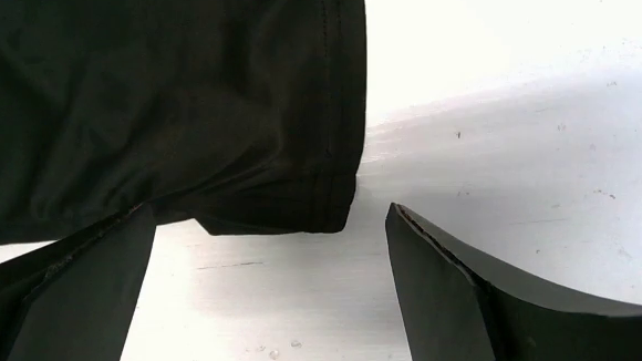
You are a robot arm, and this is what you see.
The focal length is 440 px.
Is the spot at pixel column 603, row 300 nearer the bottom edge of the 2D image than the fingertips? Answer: yes
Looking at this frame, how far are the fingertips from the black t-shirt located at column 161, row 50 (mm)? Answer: 111 millimetres
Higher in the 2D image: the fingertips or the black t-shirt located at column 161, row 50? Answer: the black t-shirt located at column 161, row 50
